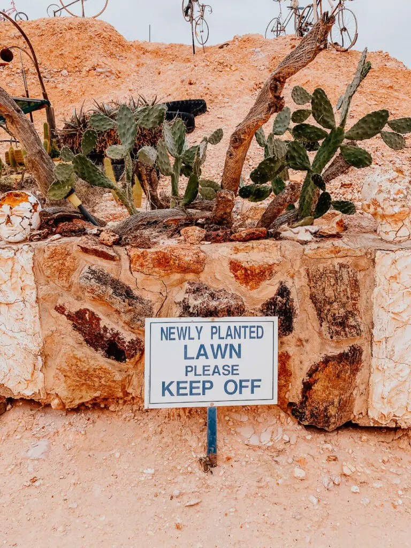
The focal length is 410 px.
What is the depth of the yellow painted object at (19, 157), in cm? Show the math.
Edge pixels: (18, 148), (20, 166)
Actual size ≈ 22.7 cm
Apparent size = √((20 - 18)² + (166 - 148)²) = 18 px
Distance from the camera = focal length × actual size / apparent size = 410 × 22.7 / 18 = 517.1 cm
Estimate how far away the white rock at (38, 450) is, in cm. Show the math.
Edge pixels: (26, 457), (48, 441)
Actual size ≈ 11.4 cm
Apparent size = √((48 - 26)² + (457 - 441)²) = 27 px
Distance from the camera = focal length × actual size / apparent size = 410 × 11.4 / 27 = 173.1 cm
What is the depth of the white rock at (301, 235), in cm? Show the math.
Edge pixels: (280, 232), (318, 230)
Actual size ≈ 18.4 cm
Apparent size = √((318 - 280)² + (232 - 230)²) = 38 px
Distance from the camera = focal length × actual size / apparent size = 410 × 18.4 / 38 = 198.5 cm
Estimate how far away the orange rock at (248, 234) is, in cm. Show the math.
Edge pixels: (230, 237), (267, 232)
Actual size ≈ 17.4 cm
Apparent size = √((267 - 230)² + (237 - 232)²) = 37 px
Distance from the camera = focal length × actual size / apparent size = 410 × 17.4 / 37 = 192.8 cm
